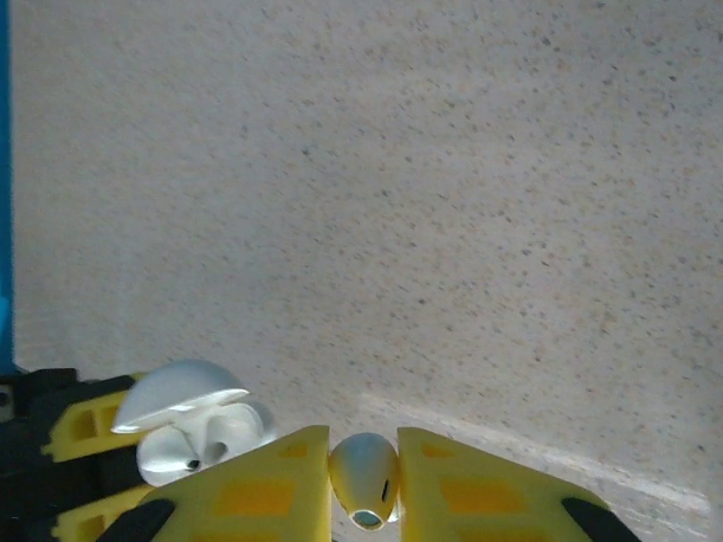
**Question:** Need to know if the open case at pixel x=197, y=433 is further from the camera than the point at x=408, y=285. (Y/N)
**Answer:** N

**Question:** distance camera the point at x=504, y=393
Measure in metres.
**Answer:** I'd estimate 0.273 metres.

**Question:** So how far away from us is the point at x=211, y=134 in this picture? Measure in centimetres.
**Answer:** The depth is 38.4 centimetres.

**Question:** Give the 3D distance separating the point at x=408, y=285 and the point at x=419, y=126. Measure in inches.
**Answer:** I get 4.0 inches.

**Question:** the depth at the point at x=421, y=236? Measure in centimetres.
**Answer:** Roughly 29.4 centimetres from the viewpoint.

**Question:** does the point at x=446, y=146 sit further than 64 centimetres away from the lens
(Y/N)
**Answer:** N

